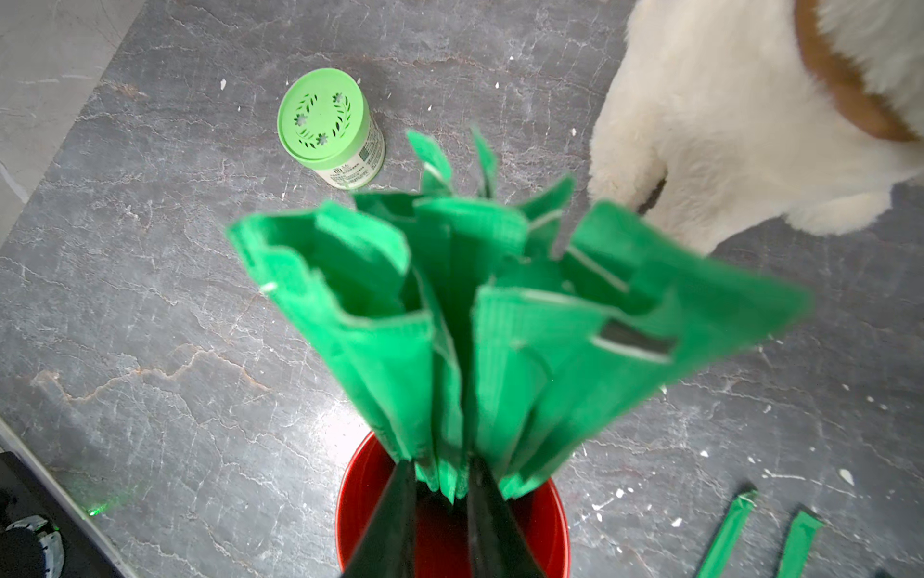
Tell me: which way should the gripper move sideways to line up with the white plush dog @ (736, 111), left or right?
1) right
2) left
1
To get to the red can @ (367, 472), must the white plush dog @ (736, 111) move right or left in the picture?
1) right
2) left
2
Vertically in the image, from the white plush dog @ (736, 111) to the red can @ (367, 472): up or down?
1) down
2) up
1
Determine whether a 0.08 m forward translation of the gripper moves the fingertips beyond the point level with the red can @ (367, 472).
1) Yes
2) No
1
